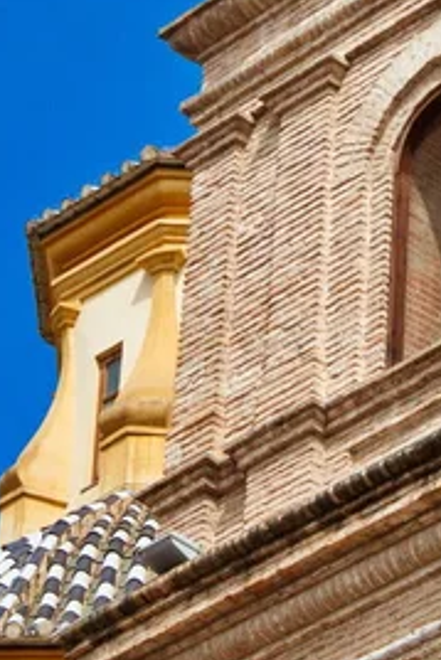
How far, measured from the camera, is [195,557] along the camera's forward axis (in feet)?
82.5

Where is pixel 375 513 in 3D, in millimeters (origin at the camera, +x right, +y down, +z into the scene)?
(755, 893, 24059)

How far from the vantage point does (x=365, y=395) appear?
2527cm

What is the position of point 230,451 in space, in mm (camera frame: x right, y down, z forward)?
(52, 638, 25871)

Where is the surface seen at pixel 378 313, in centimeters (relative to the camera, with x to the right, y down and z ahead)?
(82, -8, 2572)

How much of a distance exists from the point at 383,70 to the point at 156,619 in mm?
3436

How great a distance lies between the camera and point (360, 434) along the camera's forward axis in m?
25.2

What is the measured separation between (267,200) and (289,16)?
3.98 ft

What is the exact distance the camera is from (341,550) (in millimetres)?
24213

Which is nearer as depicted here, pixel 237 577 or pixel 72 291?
pixel 237 577

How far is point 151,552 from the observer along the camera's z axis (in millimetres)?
25616

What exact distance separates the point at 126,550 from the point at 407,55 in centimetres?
657

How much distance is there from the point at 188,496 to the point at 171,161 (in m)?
10.1

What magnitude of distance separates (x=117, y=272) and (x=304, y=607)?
12.1 metres

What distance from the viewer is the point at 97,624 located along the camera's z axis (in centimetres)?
2550

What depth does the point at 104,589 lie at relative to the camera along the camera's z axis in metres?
31.4

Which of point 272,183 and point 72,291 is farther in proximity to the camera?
point 72,291

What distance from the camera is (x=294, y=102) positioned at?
27.2m

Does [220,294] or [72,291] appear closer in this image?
[220,294]

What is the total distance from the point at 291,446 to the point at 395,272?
3.81 feet

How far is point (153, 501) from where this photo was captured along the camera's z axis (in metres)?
26.2
